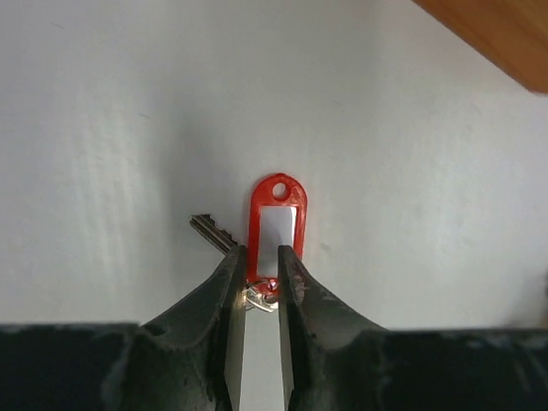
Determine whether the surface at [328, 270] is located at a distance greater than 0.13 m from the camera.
yes
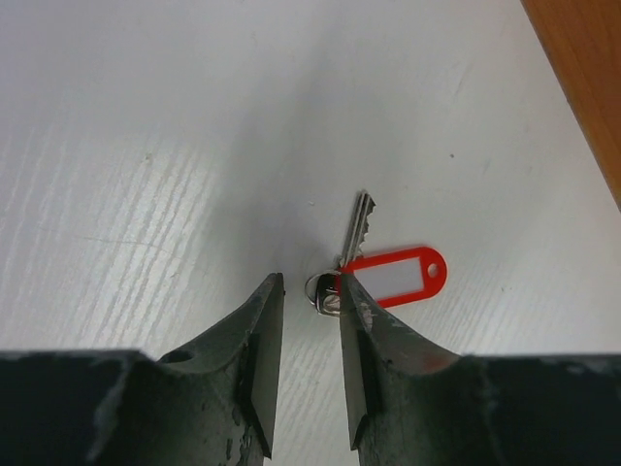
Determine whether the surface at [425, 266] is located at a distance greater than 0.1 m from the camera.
yes
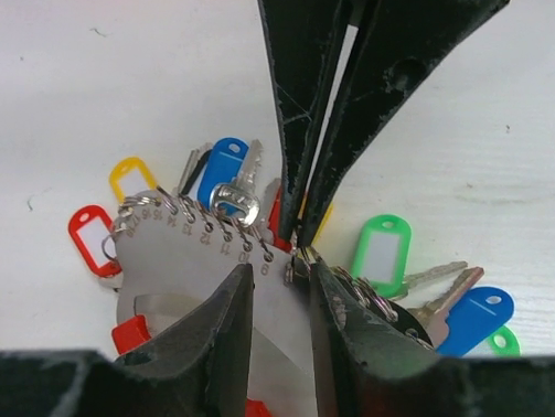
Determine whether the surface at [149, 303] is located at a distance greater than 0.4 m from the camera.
no
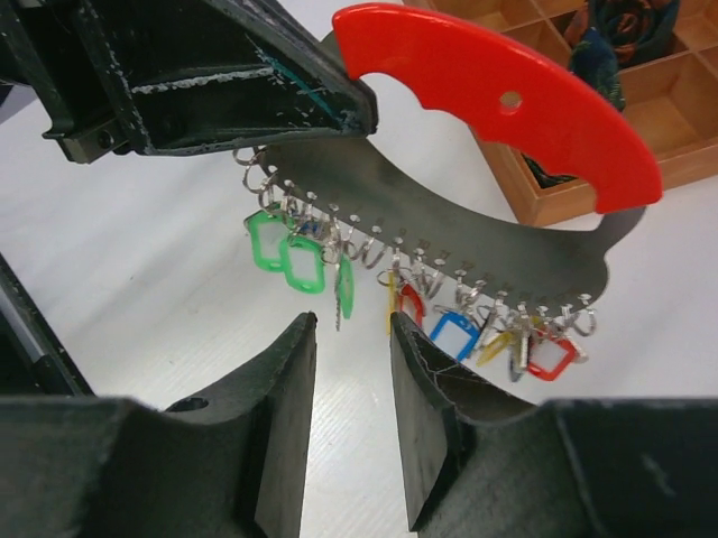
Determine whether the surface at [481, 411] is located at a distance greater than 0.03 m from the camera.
yes
